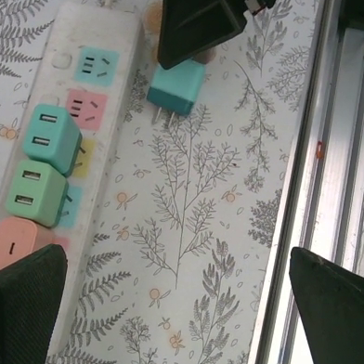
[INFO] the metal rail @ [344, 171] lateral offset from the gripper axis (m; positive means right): 0.155
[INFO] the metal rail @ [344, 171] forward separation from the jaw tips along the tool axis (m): 0.160
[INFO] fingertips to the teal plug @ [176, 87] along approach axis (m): 0.200
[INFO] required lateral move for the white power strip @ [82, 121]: left
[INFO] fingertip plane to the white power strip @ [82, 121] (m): 0.170
